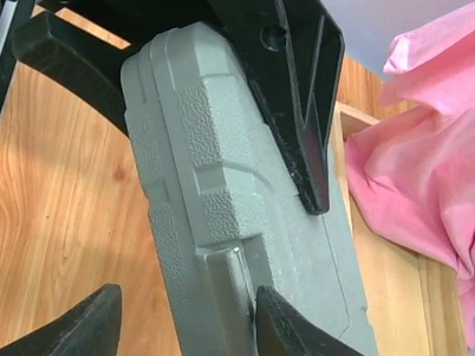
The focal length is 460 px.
1. Is the grey case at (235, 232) leftwards compared to the claw?
no
2. How far in front of the tool tip does the grey case sit along the approach axis, ignoring sideways offset? (Unit: m) A rough figure will do.
0.02
